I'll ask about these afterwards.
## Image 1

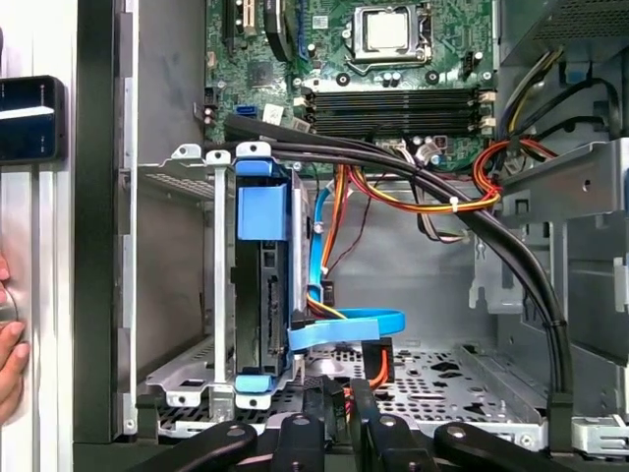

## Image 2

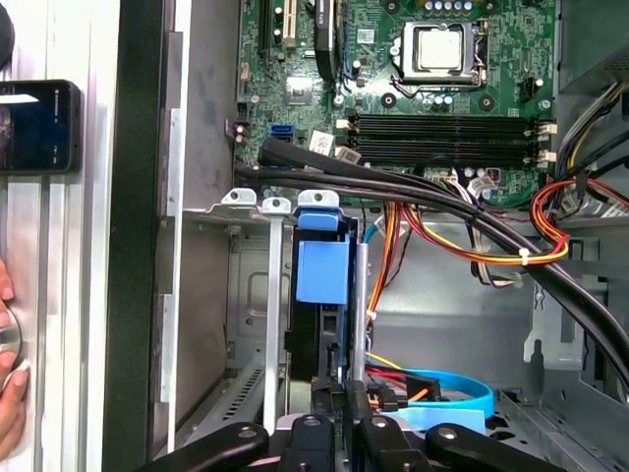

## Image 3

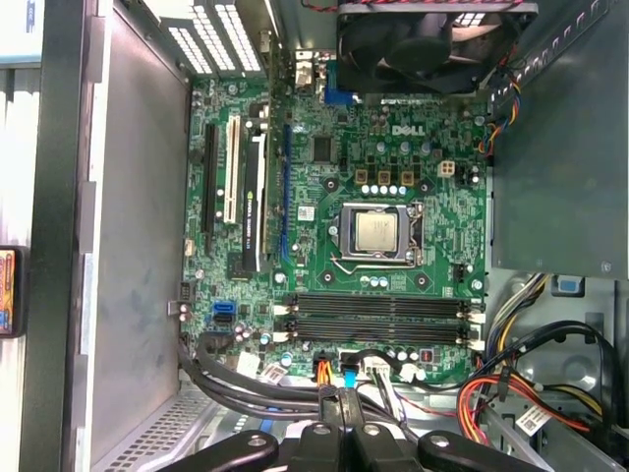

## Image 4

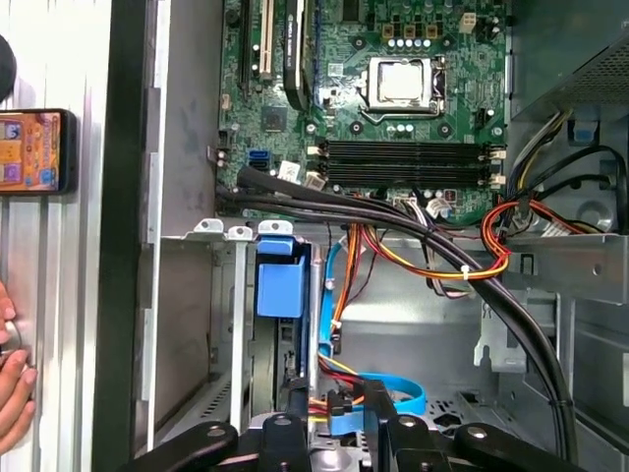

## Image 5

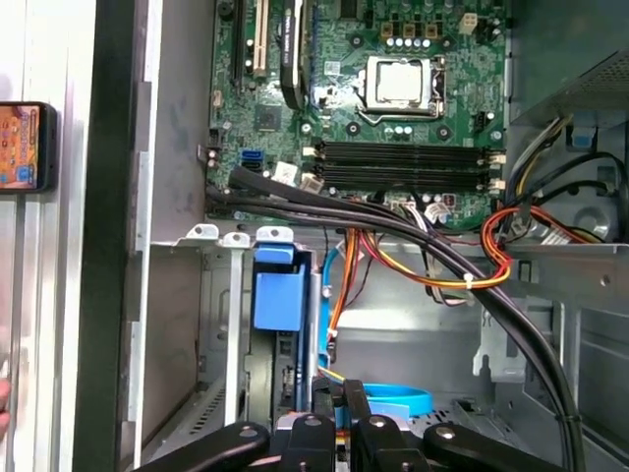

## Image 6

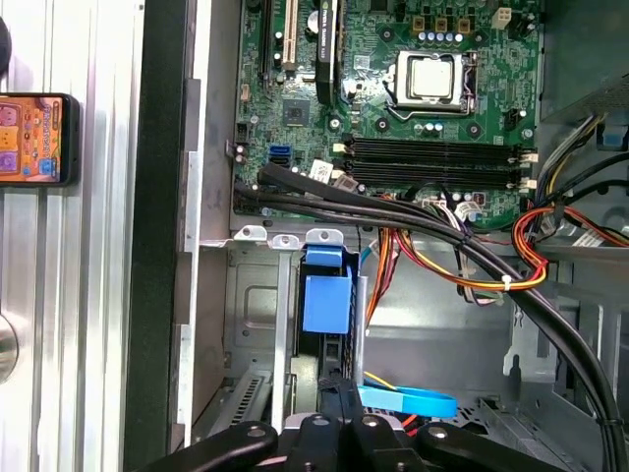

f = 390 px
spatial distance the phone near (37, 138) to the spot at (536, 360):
43.4 centimetres
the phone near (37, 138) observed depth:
32.8 centimetres
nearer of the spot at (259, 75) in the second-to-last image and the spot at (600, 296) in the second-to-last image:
the spot at (600, 296) in the second-to-last image
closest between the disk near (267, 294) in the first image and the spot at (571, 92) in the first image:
the disk near (267, 294) in the first image
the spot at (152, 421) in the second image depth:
15.6 centimetres
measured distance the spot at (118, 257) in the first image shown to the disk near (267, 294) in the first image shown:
7.3 centimetres
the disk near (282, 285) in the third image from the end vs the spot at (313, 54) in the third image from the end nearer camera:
the disk near (282, 285) in the third image from the end
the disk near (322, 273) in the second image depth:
16.5 centimetres
